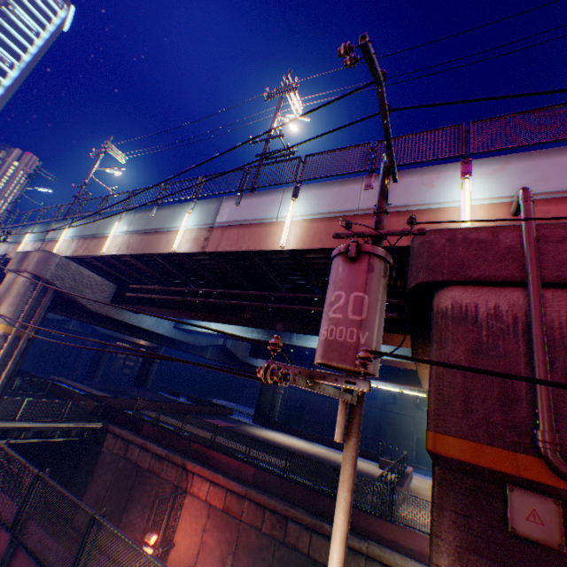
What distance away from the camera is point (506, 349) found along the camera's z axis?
5.01 metres

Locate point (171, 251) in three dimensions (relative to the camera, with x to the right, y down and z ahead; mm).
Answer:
(-4639, -1338, 11734)

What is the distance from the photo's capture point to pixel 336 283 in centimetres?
376

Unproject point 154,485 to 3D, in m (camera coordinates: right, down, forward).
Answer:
(-7.73, 12.14, 17.00)

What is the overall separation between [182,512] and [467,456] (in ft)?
55.7

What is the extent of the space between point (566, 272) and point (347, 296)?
176 inches

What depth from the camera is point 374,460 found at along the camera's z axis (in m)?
31.3

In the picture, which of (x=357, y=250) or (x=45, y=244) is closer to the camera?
(x=357, y=250)

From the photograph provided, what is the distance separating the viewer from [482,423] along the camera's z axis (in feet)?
15.6

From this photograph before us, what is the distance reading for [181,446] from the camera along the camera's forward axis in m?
17.5

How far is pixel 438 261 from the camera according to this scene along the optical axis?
6.05 metres

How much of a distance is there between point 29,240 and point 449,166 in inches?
963

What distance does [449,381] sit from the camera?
17.0 ft

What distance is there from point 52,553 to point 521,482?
8.38 metres

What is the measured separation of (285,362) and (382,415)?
78.7ft

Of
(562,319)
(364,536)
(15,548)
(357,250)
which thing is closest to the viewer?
(357,250)

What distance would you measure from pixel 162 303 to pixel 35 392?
62.5 feet

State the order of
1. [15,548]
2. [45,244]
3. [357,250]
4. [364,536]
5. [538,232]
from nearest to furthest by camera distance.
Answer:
[357,250] → [538,232] → [15,548] → [364,536] → [45,244]

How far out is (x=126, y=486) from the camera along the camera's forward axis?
1784 centimetres

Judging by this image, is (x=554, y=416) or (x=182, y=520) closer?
(x=554, y=416)

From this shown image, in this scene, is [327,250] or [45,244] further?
[45,244]

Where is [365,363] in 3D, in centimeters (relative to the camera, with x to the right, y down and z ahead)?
(72, 70, 249)

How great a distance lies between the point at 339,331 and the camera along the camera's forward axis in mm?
3420
